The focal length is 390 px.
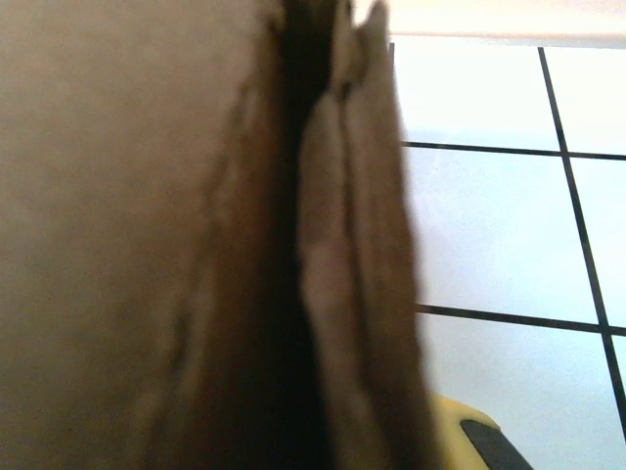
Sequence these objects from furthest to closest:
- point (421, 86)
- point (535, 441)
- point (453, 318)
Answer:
point (421, 86) → point (453, 318) → point (535, 441)

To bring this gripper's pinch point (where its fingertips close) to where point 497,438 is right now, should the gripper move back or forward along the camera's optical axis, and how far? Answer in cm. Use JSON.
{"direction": "back", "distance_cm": 3.4}

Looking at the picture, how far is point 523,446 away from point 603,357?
5.1 centimetres

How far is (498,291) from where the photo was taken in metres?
0.18

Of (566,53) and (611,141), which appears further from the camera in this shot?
(566,53)

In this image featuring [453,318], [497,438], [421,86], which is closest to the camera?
[497,438]

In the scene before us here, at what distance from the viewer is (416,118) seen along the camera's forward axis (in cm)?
23.5

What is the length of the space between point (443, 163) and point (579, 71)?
4.74 inches

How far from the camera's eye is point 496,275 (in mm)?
180

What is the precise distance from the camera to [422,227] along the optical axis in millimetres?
196

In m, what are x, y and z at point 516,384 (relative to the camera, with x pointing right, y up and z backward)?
(0.083, -0.059, -0.155)

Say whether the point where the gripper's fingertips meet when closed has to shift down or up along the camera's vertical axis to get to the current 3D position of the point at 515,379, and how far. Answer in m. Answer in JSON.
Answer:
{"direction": "down", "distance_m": 0.023}

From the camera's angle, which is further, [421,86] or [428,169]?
[421,86]

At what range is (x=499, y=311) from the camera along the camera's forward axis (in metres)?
0.17

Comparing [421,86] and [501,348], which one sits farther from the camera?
[421,86]

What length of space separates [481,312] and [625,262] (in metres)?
0.07

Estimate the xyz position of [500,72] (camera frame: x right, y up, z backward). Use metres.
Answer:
(0.123, 0.108, -0.250)

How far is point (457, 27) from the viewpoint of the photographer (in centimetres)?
27.8

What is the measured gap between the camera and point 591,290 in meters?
0.17

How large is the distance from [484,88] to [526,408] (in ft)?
0.62

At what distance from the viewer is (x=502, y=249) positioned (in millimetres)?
187

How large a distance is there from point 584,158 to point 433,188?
0.283ft

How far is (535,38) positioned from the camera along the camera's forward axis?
10.67 inches

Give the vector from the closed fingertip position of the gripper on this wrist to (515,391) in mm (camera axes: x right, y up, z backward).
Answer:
(80, -27, -61)

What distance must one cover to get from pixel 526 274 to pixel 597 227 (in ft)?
0.15

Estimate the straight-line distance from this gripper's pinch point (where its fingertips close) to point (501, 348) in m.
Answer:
0.10

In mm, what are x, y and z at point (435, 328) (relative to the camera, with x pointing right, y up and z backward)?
(54, -39, -169)
